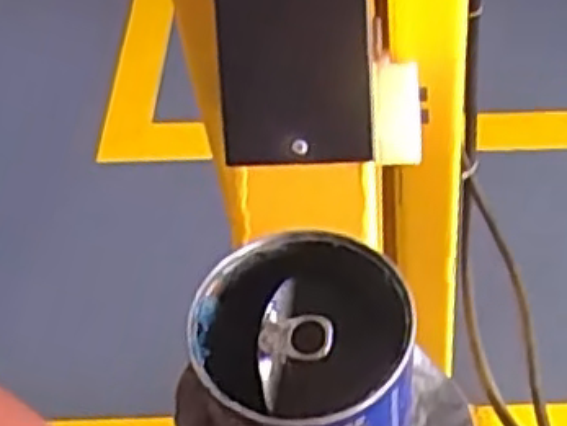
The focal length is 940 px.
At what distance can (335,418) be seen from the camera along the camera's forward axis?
0.390 m

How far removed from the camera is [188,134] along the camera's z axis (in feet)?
6.468

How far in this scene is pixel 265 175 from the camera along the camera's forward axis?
0.544 m

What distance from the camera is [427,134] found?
2.415ft

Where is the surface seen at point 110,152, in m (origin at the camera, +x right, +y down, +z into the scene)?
(-0.353, -0.125, 1.951)

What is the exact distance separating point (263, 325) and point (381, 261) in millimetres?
62

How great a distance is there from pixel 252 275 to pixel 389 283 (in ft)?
0.226

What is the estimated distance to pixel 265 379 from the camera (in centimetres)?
41.6

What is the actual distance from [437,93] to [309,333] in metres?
0.359

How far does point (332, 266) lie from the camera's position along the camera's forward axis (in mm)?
446

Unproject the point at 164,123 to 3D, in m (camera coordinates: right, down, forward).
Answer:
(-0.255, -0.194, 2.038)

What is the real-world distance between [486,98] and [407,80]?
197.1 cm

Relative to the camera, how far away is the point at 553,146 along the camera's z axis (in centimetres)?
190.3

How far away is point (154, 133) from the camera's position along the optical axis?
203.9 cm

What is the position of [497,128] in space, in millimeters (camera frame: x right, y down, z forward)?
(444, -176, 1910)

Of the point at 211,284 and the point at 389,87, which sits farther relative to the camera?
the point at 389,87

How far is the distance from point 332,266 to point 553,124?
157.8 cm

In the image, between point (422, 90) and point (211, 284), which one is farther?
point (422, 90)

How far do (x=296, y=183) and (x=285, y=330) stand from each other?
0.140 m

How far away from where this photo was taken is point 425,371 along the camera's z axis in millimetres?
509
